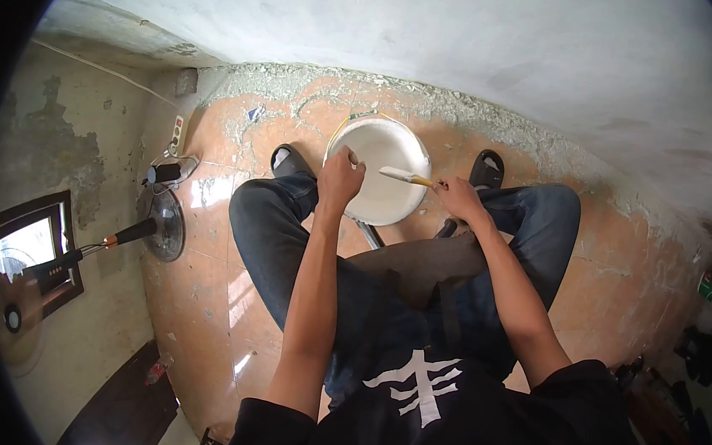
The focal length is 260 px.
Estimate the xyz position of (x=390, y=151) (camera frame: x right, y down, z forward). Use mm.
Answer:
(105, -222, 786)

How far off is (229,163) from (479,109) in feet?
3.209

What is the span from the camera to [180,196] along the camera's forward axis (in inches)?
38.99

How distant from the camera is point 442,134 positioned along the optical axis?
0.833 metres

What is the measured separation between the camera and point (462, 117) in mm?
814

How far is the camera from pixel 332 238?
15.57 inches

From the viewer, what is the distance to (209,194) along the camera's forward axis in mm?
974

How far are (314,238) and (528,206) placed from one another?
407 millimetres

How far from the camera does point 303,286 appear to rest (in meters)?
0.361

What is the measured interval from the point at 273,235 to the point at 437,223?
26.51 inches

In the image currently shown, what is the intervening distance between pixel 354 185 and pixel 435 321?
0.897 ft

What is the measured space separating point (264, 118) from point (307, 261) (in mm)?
730

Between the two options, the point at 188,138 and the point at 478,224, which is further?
the point at 188,138

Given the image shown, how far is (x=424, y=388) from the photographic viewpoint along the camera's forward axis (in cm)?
24.3

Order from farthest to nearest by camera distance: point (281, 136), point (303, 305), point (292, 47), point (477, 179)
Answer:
point (281, 136), point (477, 179), point (292, 47), point (303, 305)

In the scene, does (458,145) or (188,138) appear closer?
(458,145)

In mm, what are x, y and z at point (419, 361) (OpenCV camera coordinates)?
(85, 192, 315)

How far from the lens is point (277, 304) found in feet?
1.291

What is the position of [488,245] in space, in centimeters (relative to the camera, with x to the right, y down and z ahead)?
(22.4, 3.8, 39.9)

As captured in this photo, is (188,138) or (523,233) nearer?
(523,233)

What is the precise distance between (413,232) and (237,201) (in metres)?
0.662

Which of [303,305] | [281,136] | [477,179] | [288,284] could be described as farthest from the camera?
[281,136]

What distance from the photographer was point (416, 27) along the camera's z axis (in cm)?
42.6
